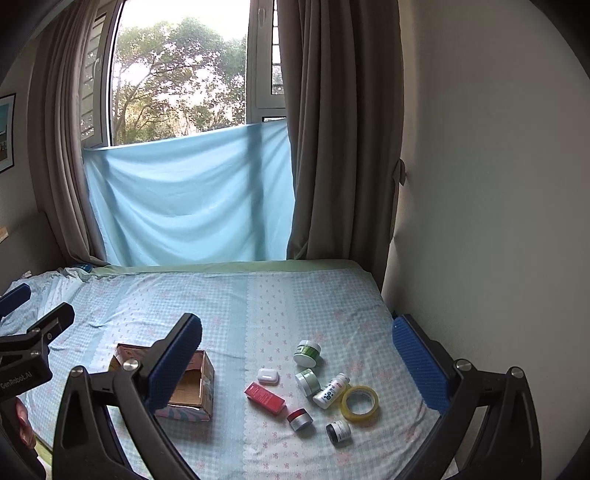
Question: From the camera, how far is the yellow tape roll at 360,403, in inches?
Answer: 19.3 in

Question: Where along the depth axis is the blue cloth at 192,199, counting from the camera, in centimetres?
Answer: 108.5 cm

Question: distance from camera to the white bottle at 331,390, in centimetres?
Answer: 49.6 cm

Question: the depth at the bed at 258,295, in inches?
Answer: 33.9 in

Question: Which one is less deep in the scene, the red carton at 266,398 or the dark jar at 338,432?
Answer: The dark jar

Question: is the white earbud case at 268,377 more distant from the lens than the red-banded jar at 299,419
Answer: Yes

